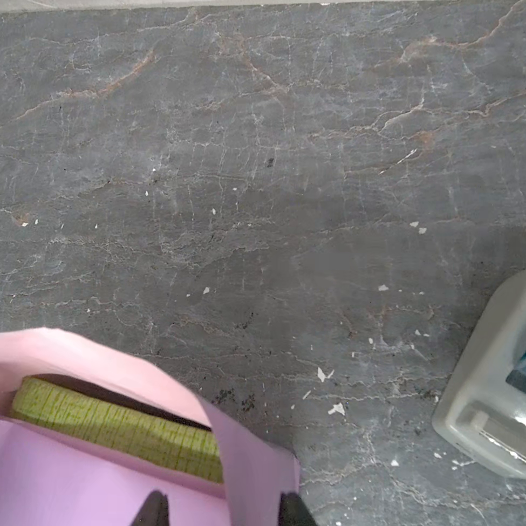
**Question:** From the middle of the image, which direction, left or right, should a sideways sweep go so that it meets the paper near (65,509) on its way to the border?
**Answer:** left

**Question:** Swinging the camera to the left, is the paper near (65,509) lost from view later or earlier than the middle of the current shot?
**Answer:** later

